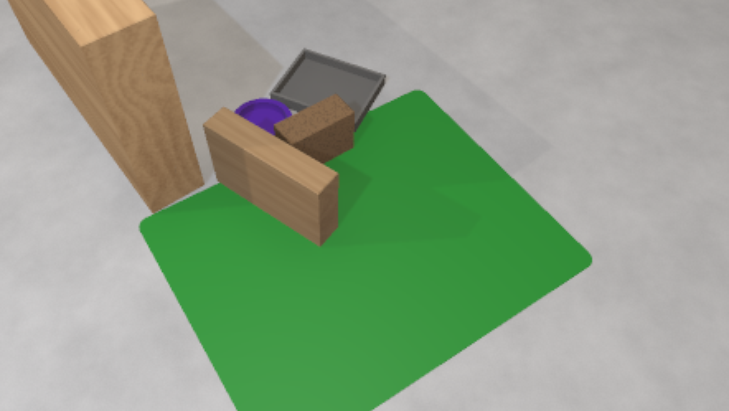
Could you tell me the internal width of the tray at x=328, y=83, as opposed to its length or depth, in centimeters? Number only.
5.8
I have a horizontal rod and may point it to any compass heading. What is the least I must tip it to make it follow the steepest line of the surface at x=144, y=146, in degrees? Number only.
90
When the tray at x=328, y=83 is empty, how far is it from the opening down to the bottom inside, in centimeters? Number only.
0.9
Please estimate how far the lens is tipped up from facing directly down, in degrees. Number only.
35
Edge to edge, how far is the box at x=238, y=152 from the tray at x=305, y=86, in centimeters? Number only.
7.2
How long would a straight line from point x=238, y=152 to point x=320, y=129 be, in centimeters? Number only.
6.8
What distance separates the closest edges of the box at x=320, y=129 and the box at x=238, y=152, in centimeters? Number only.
1.5
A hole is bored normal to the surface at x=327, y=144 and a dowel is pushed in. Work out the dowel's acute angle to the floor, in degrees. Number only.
0
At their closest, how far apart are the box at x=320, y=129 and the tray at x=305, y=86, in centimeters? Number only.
0.4
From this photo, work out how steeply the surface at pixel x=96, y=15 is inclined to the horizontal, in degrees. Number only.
0
